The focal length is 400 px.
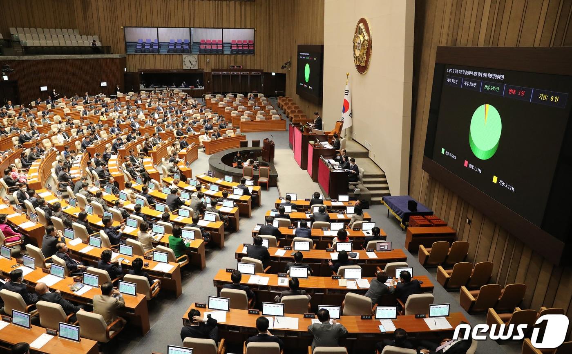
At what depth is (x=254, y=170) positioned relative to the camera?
1494cm

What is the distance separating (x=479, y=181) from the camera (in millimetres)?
8250

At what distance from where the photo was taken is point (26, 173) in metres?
13.5

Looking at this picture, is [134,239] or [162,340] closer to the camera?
[162,340]

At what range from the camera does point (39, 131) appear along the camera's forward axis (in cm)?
1870

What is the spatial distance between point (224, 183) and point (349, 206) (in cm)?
417

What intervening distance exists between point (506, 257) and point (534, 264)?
2.30 feet

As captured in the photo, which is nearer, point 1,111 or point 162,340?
point 162,340

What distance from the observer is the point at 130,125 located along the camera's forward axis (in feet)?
66.5

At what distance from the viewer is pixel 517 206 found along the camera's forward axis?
7.11 m

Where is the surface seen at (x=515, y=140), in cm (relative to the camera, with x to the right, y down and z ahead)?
(408, -65, 717)

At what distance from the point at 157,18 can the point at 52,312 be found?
99.3 ft

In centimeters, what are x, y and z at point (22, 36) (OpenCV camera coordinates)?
(-1785, -949, 2727)

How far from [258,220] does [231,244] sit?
5.73 ft

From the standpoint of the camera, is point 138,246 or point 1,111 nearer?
point 138,246

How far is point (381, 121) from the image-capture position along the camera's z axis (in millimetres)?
13469

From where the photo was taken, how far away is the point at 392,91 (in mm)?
12461

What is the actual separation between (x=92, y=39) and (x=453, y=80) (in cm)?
2965

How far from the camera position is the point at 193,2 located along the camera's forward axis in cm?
3175

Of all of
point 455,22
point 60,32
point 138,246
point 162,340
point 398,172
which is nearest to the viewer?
point 162,340

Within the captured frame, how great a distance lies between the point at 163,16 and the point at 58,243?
28.6 m

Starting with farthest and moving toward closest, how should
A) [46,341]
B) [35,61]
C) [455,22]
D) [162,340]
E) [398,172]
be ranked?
1. [35,61]
2. [398,172]
3. [455,22]
4. [162,340]
5. [46,341]

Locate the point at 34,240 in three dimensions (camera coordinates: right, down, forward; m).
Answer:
(-5.64, 1.41, 9.02)
